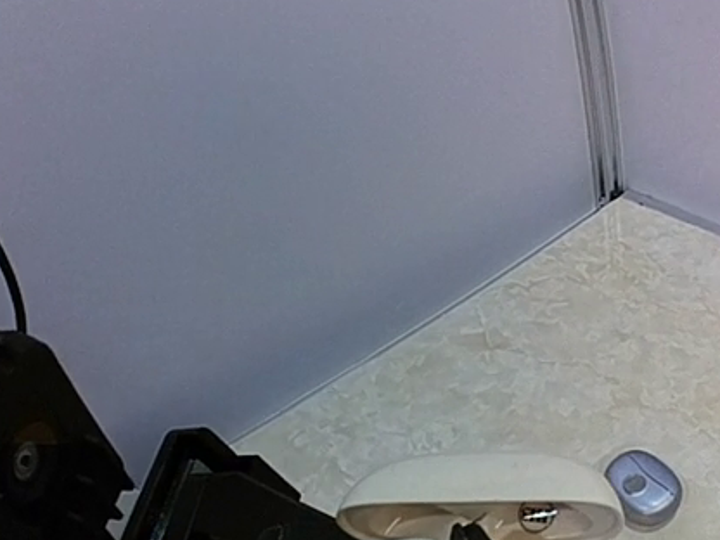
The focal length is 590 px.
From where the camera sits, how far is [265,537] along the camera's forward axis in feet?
0.287

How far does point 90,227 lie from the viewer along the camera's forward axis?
1.560 ft

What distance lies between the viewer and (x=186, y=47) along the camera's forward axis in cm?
45.9

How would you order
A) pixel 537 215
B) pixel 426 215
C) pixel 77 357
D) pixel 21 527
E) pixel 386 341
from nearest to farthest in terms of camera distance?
1. pixel 21 527
2. pixel 77 357
3. pixel 426 215
4. pixel 386 341
5. pixel 537 215

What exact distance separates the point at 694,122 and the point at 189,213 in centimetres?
55.5

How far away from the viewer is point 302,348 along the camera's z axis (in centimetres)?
63.2

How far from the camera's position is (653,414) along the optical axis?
44.4 centimetres

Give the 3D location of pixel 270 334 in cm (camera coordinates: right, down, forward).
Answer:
(-9.2, 6.7, 60.7)

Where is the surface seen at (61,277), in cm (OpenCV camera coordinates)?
(-26.4, 0.9, 47.7)

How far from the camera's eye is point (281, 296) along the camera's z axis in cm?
59.6

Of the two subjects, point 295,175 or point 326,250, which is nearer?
point 295,175

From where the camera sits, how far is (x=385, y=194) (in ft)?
2.009

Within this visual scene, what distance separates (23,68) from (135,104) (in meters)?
0.102

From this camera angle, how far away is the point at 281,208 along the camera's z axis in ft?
1.835

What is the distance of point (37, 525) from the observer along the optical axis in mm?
88

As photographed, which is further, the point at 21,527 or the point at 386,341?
the point at 386,341

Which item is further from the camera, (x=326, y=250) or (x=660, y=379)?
(x=326, y=250)

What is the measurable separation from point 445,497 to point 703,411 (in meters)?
0.430

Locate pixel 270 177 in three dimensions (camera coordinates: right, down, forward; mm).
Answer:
(-83, -86, 543)

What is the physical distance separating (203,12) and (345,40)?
13.9 cm

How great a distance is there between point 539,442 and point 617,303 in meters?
0.186

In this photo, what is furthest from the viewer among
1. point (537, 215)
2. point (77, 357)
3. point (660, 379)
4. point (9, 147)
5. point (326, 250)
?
point (537, 215)

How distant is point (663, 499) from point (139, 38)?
1.758ft
